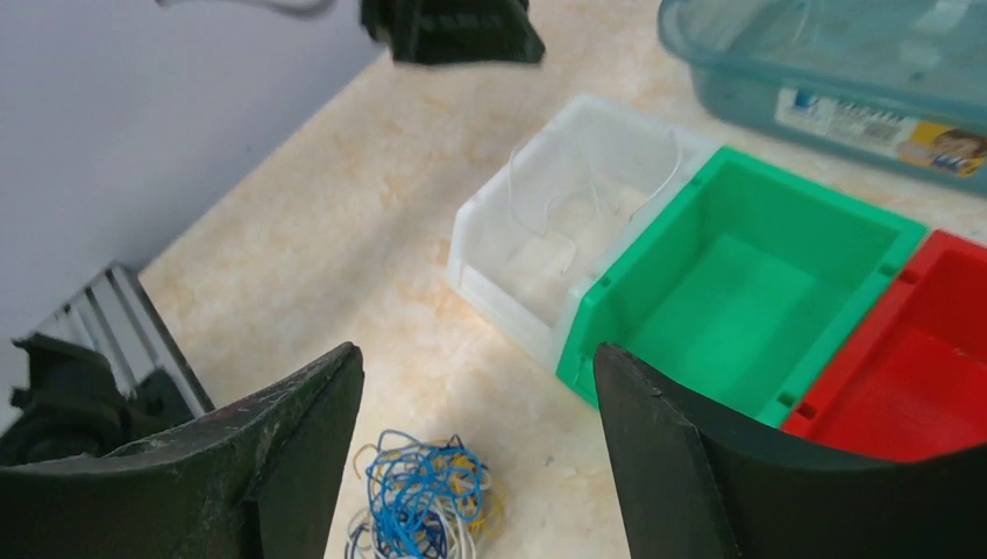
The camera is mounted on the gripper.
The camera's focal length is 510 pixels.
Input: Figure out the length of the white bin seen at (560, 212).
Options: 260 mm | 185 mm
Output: 185 mm
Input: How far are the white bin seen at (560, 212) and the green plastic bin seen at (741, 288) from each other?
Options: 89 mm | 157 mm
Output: 157 mm
